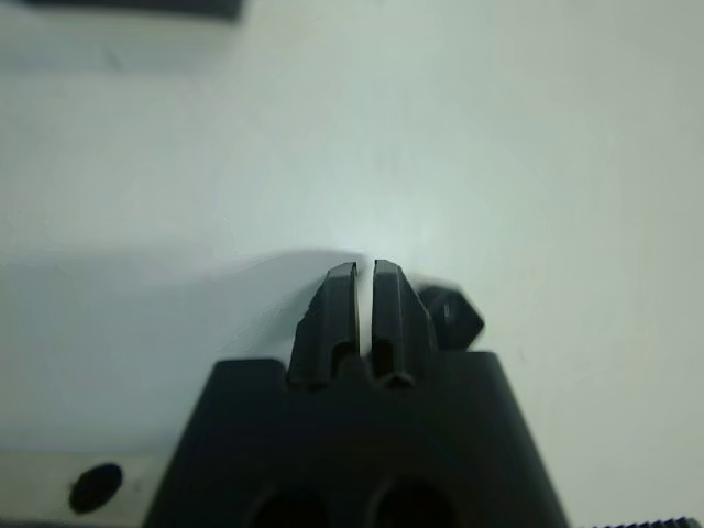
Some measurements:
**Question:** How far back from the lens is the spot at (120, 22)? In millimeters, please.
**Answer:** ~79mm.

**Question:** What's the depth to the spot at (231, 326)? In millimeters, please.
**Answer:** ~105mm.

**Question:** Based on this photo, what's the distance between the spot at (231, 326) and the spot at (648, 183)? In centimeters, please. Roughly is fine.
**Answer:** ~21cm.

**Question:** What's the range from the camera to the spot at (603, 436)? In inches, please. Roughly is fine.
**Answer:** ~7in.

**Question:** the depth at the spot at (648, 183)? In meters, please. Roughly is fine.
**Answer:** ~0.17m.

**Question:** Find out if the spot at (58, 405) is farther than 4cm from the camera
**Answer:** Yes.

